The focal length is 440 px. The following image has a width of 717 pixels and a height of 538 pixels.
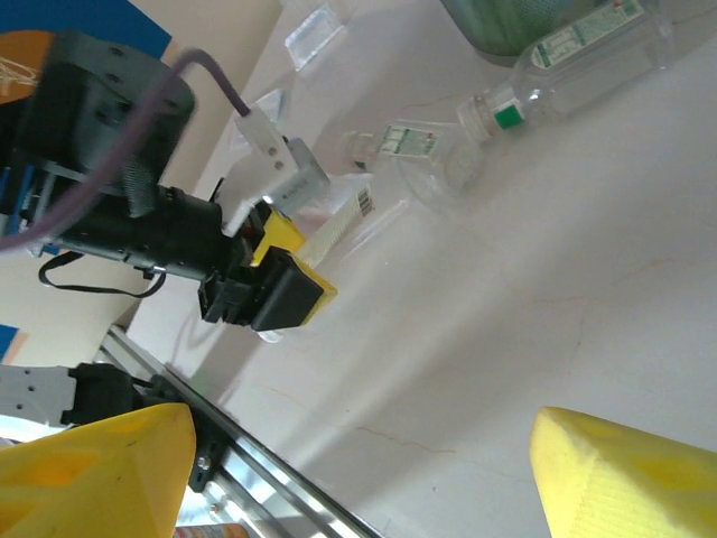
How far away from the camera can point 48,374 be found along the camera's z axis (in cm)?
42.5

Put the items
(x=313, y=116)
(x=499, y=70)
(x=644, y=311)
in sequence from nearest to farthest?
(x=644, y=311) → (x=499, y=70) → (x=313, y=116)

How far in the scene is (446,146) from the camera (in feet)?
1.25

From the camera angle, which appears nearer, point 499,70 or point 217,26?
point 499,70

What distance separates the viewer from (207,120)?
819 mm

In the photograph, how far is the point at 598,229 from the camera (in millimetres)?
332

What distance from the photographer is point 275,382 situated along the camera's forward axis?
480 millimetres

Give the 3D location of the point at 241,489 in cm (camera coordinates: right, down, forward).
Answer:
(-11.9, 22.9, 45.4)

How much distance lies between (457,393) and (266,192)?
215 millimetres

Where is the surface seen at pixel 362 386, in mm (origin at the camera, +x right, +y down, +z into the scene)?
(6, 109, 410)

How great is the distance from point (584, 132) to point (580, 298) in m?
0.15

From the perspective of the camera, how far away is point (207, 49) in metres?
0.79

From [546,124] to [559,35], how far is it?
74 millimetres

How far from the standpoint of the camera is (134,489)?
0.07m

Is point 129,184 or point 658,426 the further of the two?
point 658,426

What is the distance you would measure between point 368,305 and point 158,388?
0.33m

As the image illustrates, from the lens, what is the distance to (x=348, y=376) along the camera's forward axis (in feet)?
1.39
